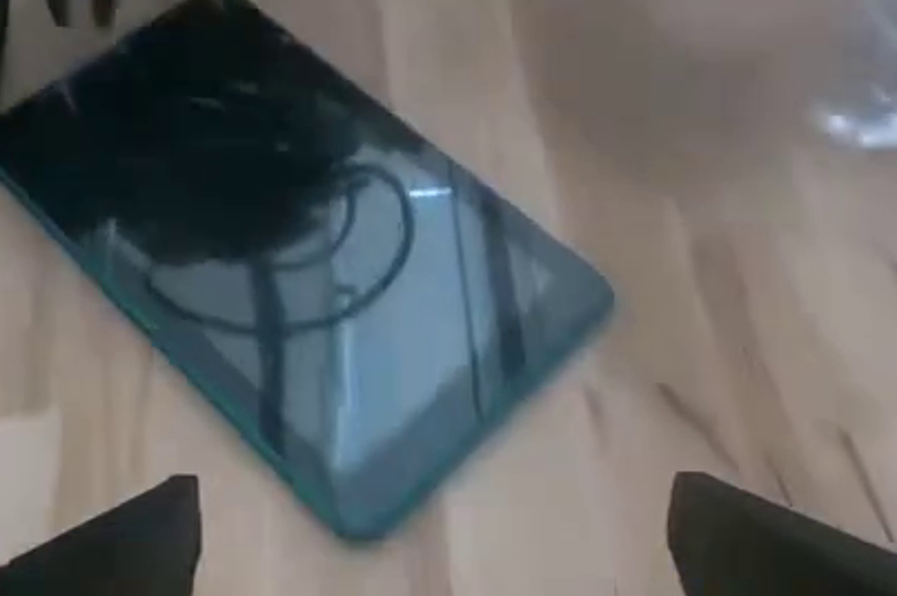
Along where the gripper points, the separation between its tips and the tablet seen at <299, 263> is 12.6 centimeters.
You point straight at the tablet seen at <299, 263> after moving 3.3 centimeters left and 1.0 centimeters up.
